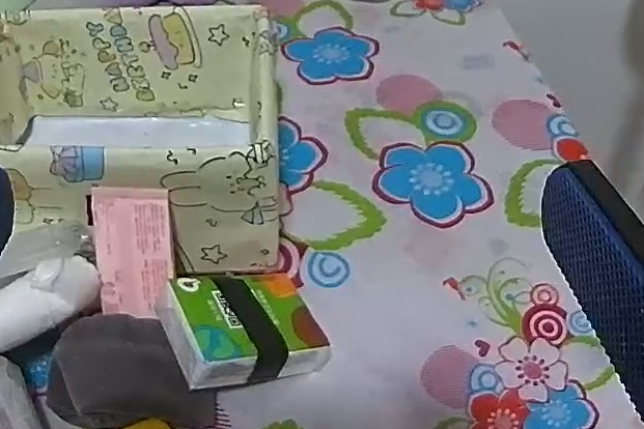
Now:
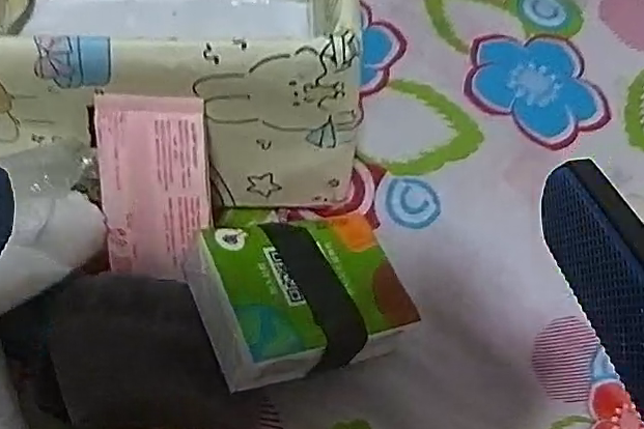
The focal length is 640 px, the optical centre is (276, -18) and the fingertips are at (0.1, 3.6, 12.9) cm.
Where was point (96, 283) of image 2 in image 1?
[93, 321]
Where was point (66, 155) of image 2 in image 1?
[69, 234]
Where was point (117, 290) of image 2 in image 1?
[108, 325]
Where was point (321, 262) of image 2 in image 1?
[253, 302]
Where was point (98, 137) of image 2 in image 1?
[94, 217]
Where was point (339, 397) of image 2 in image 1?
[274, 404]
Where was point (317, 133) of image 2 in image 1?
[249, 213]
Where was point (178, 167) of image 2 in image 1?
[151, 237]
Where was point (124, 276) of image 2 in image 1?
[113, 315]
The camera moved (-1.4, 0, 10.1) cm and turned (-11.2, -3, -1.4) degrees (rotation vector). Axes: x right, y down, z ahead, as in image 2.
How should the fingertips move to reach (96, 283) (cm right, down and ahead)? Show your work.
Same point in image 1: (93, 321)
Lens distortion: too large to triangulate
Depth by eye ≈ 20.2 cm
Right of the camera ≈ -6.3 cm
Down from the camera ≈ 10.6 cm
From the fingertips = (right, down, depth) - fingertips = (-6.3, 10.6, 20.2) - (0.1, 3.6, 12.9) = (-6.4, 7.0, 7.3) cm
Between the fingers? no
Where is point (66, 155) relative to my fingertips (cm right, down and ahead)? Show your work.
Same point in image 1: (69, 234)
Lens distortion: too large to triangulate
Depth by eye ≈ 23.5 cm
Right of the camera ≈ -8.2 cm
Down from the camera ≈ 6.8 cm
From the fingertips = (right, down, depth) - fingertips = (-8.2, 6.8, 23.5) - (0.1, 3.6, 12.9) = (-8.3, 3.2, 10.6) cm
Between the fingers? no
